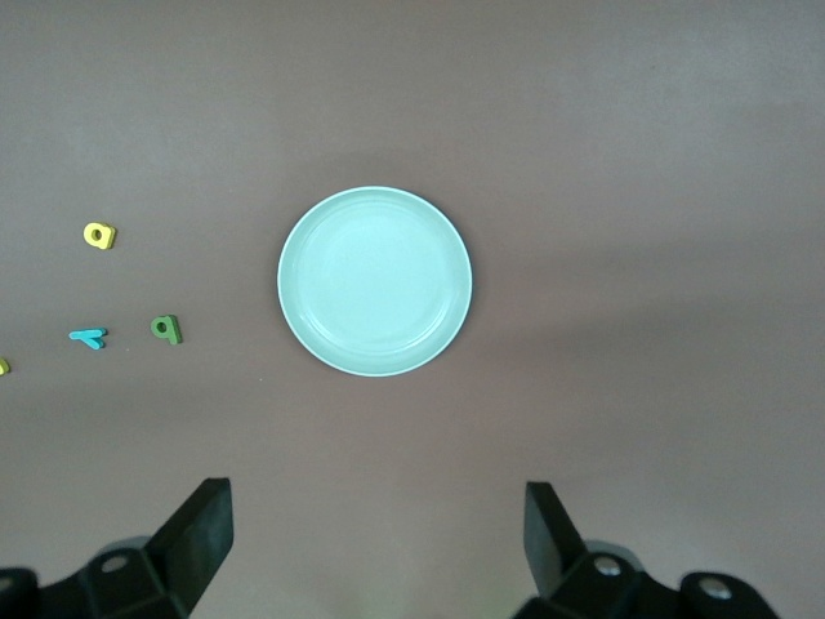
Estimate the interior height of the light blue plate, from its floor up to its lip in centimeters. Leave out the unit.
1.9
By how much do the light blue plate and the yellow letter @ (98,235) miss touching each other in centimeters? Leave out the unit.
17.2
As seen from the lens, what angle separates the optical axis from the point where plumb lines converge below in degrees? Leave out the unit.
14
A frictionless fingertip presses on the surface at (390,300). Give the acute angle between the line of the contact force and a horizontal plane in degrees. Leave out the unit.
89
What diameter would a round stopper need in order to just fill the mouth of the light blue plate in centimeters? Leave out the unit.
18.8
